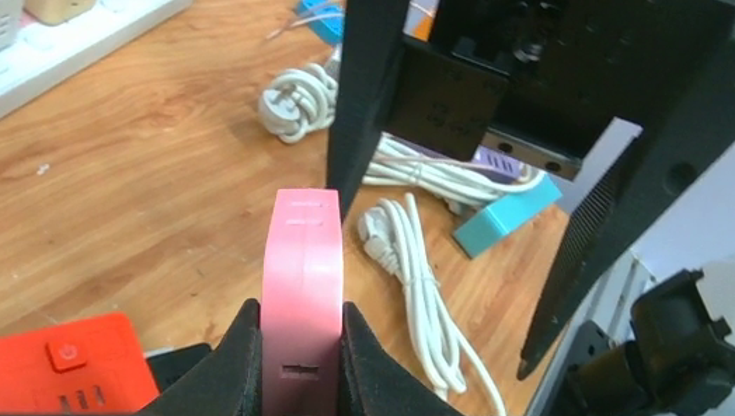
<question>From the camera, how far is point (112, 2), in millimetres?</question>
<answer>Depth: 455 millimetres.</answer>
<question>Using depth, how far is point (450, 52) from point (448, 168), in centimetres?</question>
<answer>About 36.1 centimetres, straight-line.</answer>
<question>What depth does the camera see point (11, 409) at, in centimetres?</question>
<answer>19.4 centimetres, roughly.</answer>
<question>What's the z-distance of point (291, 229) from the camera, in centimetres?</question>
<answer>I'd estimate 13.4 centimetres.</answer>
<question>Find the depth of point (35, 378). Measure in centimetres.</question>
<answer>It's roughly 20.4 centimetres from the lens.</answer>
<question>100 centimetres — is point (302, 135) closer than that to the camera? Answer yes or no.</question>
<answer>Yes.</answer>
